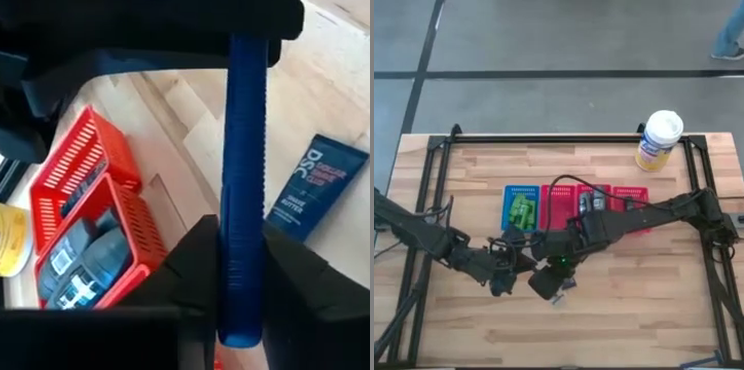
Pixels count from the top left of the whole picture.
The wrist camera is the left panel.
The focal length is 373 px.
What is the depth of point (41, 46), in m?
0.099
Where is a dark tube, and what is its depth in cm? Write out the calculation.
Location: (316, 187)
Edge pixels: (292, 173), (337, 200)
Size in the image = √((337 - 292)² + (200 - 173)²) = 52 px
Actual size ≈ 3.6 cm
Distance from the camera = focal length × actual size / size in the image = 373 × 3.6 / 52 = 25.8 cm
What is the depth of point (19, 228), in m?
0.559
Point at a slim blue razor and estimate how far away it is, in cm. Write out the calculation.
Location: (244, 164)
Edge pixels: (239, 347), (247, 36)
Size in the image = √((247 - 239)² + (347 - 36)²) = 311 px
Actual size ≈ 7.7 cm
Distance from the camera = focal length × actual size / size in the image = 373 × 7.7 / 311 = 9.2 cm
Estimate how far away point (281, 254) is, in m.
0.080
